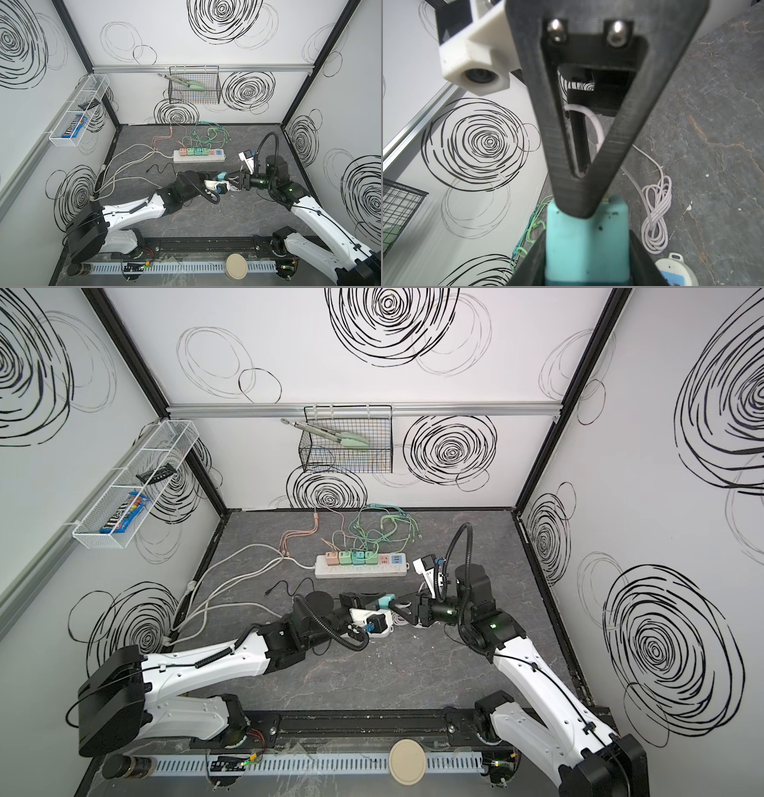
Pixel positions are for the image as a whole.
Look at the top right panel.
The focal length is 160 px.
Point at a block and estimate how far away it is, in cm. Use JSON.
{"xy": [586, 238], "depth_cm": 7.4}
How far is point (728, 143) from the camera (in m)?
0.259
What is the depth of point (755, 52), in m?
0.298
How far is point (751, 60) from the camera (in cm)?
29.6
